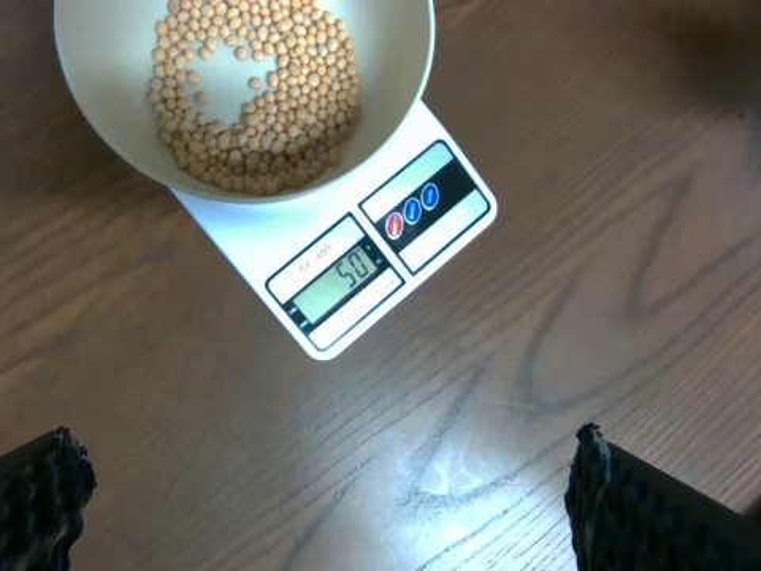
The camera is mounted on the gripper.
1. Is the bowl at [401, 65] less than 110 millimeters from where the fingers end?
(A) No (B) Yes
A
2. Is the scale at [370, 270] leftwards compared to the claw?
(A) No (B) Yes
A
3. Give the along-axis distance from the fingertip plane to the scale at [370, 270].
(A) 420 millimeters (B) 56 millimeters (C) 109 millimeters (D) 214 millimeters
D
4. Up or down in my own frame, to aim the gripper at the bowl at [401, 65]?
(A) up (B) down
A
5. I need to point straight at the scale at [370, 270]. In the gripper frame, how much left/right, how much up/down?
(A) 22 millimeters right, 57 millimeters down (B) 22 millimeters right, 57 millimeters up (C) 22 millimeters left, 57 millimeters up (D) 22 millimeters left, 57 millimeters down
A
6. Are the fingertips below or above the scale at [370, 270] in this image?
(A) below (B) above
A
